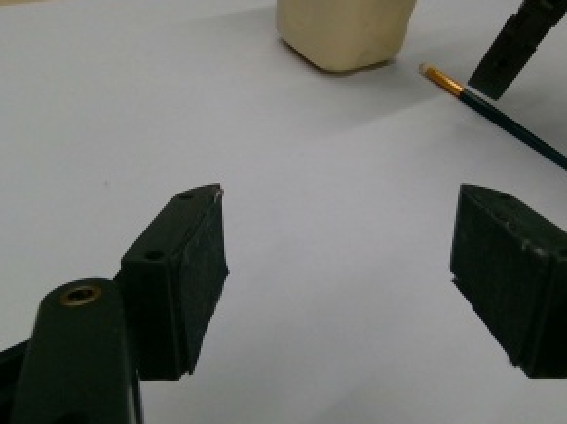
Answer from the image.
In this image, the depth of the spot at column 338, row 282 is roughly 18.8 cm.
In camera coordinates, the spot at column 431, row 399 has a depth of 15.5 cm.
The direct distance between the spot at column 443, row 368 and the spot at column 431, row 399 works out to 1.4 cm.
